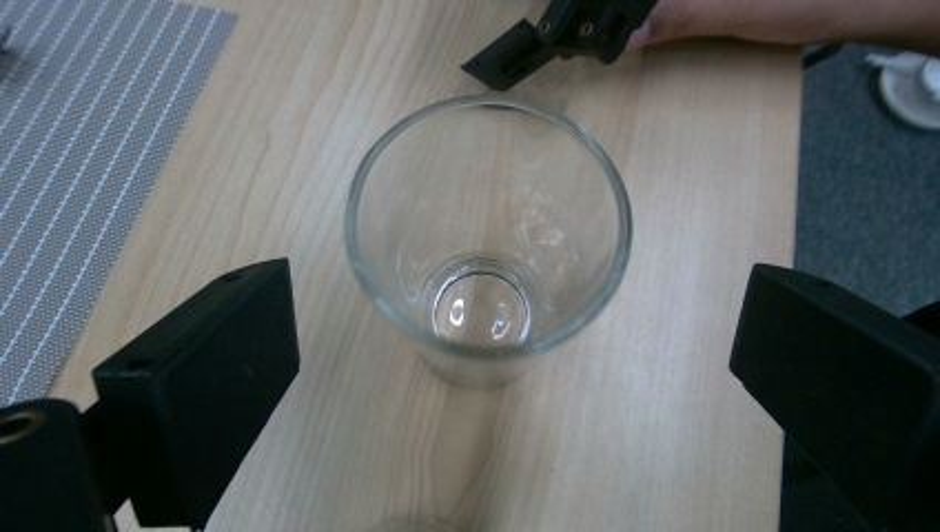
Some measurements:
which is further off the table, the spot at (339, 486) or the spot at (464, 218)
the spot at (464, 218)
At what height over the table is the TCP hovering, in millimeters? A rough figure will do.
roughly 101mm
